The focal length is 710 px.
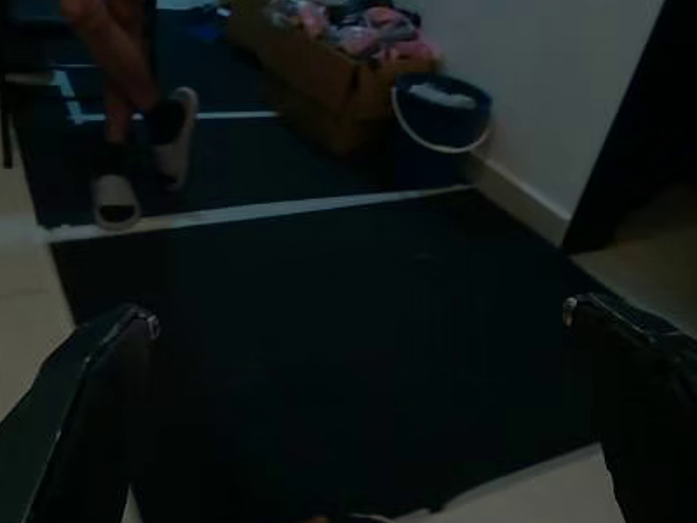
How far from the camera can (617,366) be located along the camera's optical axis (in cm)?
10.0

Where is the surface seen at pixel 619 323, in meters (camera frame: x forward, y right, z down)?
(0.100, 0.036, 0.008)

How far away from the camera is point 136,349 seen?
0.101 m

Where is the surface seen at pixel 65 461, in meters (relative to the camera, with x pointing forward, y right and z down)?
(0.076, -0.030, 0.021)

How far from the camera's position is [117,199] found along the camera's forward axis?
4.883ft

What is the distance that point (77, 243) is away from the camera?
141.8 centimetres

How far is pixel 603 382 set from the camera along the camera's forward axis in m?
0.104

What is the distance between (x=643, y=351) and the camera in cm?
9.3

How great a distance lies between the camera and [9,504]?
0.222 feet

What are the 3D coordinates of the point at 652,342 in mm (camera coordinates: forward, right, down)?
(93, 38, 10)

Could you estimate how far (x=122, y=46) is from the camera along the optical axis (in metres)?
1.402

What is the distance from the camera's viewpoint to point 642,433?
0.094 m
